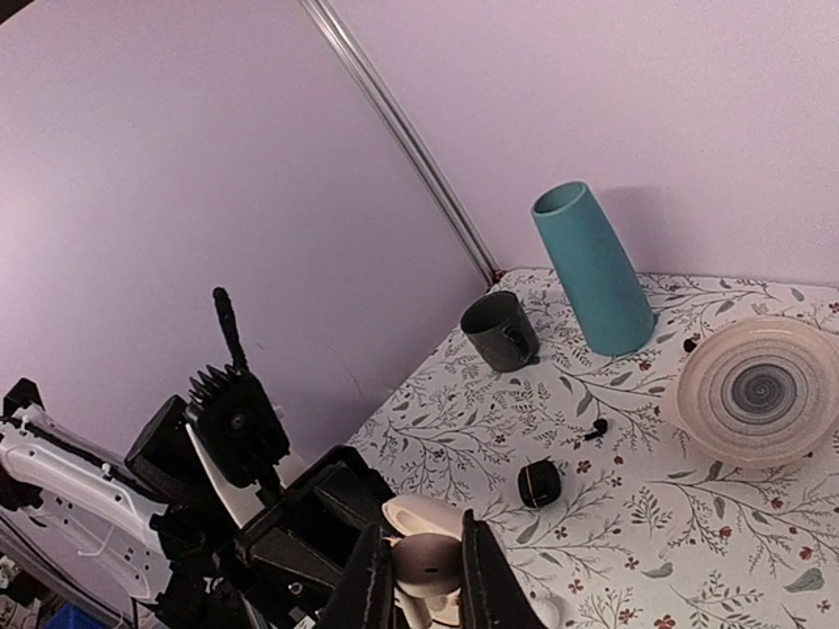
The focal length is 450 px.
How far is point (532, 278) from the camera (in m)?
0.80
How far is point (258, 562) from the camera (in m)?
0.17
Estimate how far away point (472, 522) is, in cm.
8.8
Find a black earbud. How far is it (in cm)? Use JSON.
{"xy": [597, 427], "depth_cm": 45.9}
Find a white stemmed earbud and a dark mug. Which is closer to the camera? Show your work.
White stemmed earbud: at (428, 564), depth ~ 7.7 cm
Dark mug: at (500, 329), depth ~ 58.3 cm
Depths: 7.7 < 58.3
Closer: white stemmed earbud
